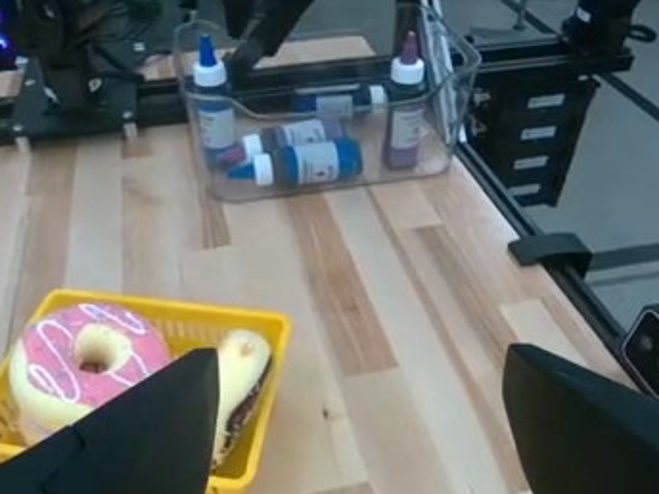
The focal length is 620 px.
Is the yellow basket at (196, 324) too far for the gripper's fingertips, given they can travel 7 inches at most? yes
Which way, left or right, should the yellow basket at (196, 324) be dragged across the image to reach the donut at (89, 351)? left
